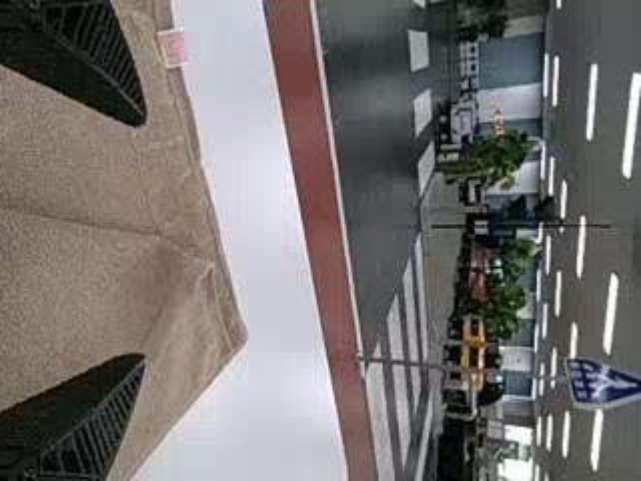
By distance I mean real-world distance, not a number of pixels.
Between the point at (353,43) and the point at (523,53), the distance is 12282 mm.
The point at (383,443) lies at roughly 4503 mm from the camera.
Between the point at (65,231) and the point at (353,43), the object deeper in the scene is the point at (353,43).
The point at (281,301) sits 540 mm from the camera.
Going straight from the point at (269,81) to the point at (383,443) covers 4665 mm.
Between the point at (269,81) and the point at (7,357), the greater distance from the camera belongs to the point at (269,81).
